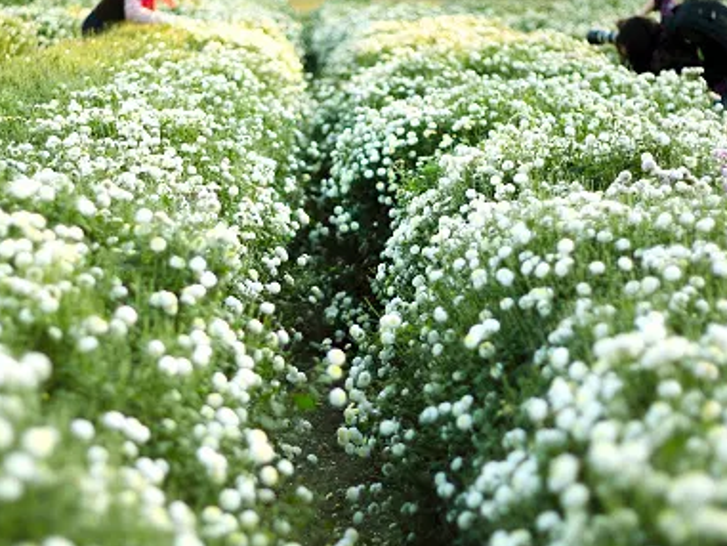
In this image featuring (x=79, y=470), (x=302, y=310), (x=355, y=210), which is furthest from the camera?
(x=355, y=210)

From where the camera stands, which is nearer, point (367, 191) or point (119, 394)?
point (119, 394)

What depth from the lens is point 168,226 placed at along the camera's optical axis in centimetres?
537

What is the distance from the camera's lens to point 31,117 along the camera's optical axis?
7.54m

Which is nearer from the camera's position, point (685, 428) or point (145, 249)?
point (685, 428)

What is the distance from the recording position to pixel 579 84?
10.2 metres

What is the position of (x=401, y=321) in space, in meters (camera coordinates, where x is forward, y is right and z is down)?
(5.94, 0.18, 0.23)

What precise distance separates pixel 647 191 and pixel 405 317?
1368 millimetres

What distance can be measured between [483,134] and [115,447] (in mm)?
6164

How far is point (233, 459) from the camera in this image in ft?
14.0

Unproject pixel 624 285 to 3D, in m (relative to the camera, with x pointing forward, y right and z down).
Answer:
(4.73, 0.98, 0.05)

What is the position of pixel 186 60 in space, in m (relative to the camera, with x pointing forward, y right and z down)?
(11.22, -1.62, -1.94)

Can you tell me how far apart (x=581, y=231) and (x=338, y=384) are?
8.38 ft

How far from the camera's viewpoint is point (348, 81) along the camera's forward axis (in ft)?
47.7

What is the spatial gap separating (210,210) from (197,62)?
504 cm

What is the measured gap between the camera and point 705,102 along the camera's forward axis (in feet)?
33.5

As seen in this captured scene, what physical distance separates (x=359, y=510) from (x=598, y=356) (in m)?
2.06

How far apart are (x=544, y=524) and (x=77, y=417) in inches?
59.0

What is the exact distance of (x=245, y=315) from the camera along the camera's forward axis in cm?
594

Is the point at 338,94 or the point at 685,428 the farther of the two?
the point at 338,94

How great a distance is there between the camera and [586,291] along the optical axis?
4.66 meters

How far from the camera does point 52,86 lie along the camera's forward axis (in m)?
8.72

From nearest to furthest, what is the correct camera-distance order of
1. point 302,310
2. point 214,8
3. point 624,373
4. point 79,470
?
1. point 79,470
2. point 624,373
3. point 302,310
4. point 214,8
